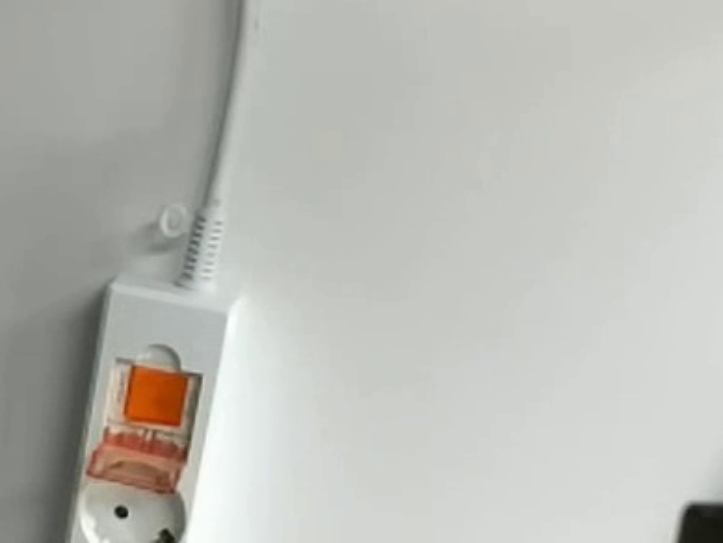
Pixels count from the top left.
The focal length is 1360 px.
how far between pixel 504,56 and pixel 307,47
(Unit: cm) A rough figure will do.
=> 7
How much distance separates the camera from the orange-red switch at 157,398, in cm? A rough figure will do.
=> 49
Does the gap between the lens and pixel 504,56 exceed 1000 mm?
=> no
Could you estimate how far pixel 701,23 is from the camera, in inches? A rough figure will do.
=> 20
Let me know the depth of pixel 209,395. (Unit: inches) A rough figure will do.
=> 19
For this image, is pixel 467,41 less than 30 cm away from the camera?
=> no
